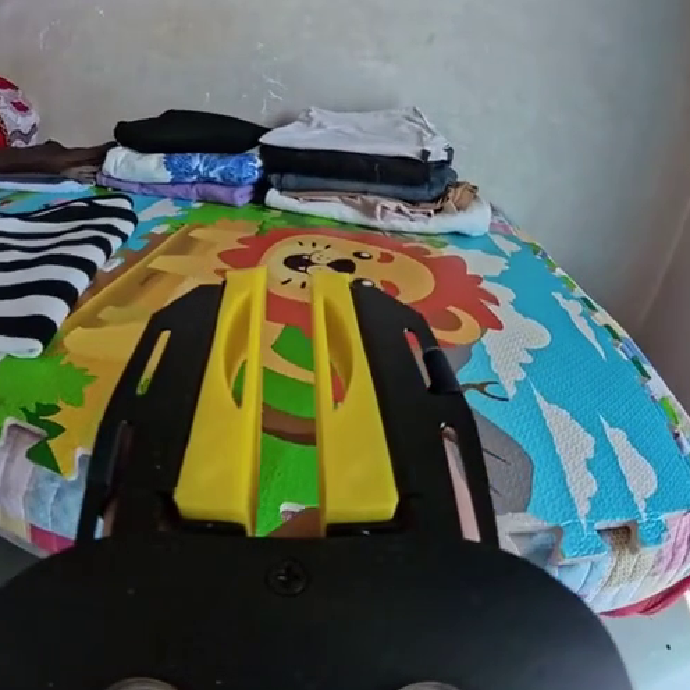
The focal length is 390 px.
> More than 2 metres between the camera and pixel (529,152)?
No
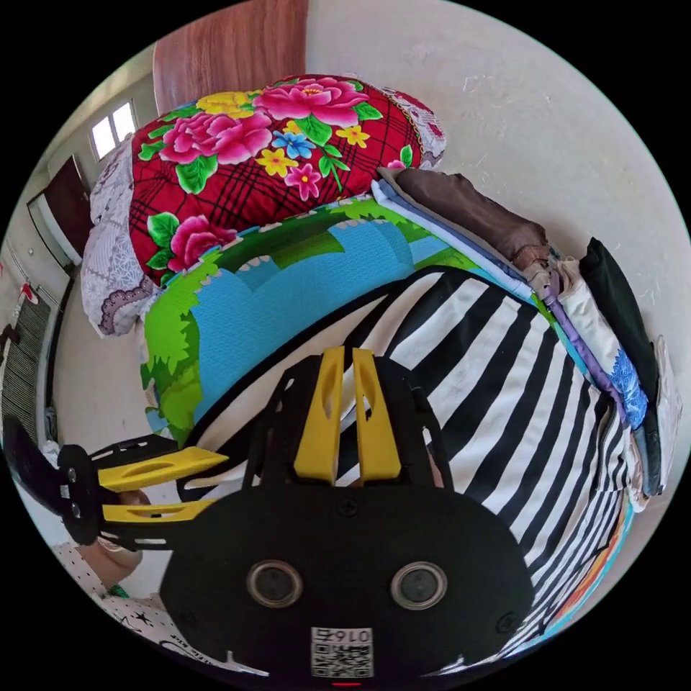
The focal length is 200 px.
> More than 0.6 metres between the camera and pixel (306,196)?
No
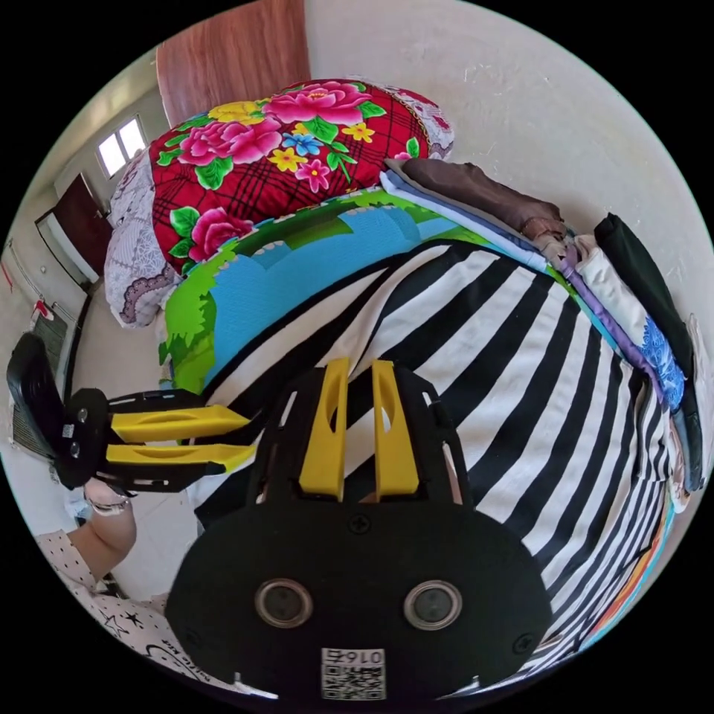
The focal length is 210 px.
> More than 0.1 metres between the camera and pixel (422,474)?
No
